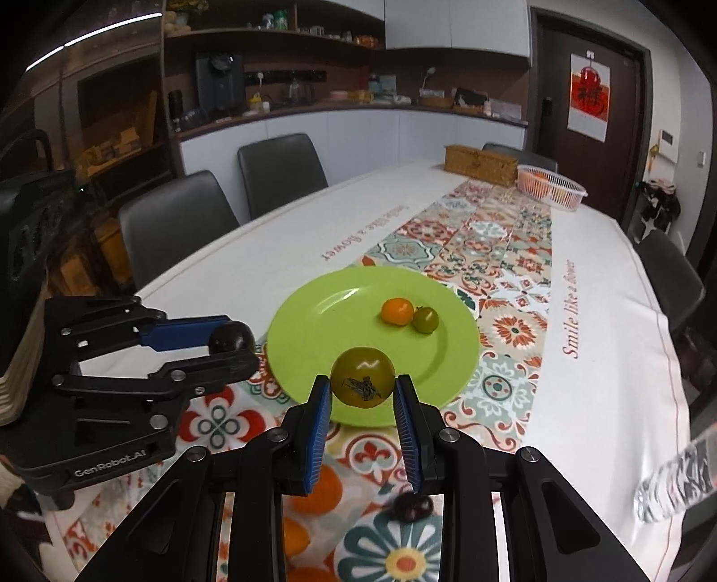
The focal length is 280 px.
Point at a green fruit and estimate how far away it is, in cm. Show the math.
Pixel: (362, 374)
Endpoints: (330, 372), (394, 381)
Size in the image = √((394 - 330)² + (381 - 372)²) = 65 px
Physical size ≈ 2.7 cm
Depth = focal length × physical size / size in the image = 280 × 2.7 / 65 = 11.6 cm
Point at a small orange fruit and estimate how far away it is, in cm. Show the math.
Pixel: (397, 312)
Endpoints: (382, 307), (413, 315)
Size in the image = √((413 - 382)² + (315 - 307)²) = 32 px
Physical size ≈ 3.4 cm
Depth = focal length × physical size / size in the image = 280 × 3.4 / 32 = 29.8 cm
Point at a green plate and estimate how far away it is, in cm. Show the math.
Pixel: (330, 316)
Endpoints: (268, 332), (478, 339)
Size in the image = √((478 - 268)² + (339 - 332)²) = 210 px
Physical size ≈ 21.8 cm
Depth = focal length × physical size / size in the image = 280 × 21.8 / 210 = 29.1 cm
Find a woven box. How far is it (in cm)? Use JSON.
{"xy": [489, 166], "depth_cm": 76.7}
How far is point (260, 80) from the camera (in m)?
1.081
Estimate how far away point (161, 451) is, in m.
0.068
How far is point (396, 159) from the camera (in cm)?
179.3
